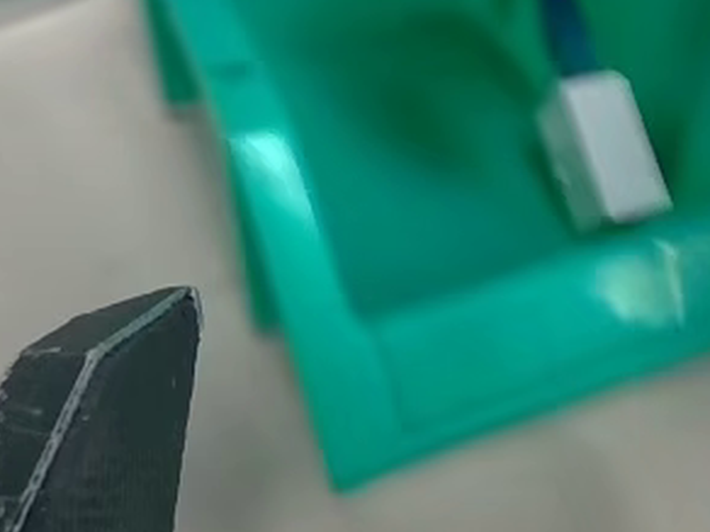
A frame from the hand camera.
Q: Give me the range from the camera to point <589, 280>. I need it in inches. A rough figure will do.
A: 7 in
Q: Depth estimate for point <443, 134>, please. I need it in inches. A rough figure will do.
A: 10 in
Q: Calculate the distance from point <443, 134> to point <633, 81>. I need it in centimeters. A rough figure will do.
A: 5 cm
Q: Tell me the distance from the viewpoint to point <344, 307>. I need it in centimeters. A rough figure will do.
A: 16 cm
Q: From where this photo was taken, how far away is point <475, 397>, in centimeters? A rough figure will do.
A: 16 cm
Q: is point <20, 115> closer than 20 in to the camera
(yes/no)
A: yes
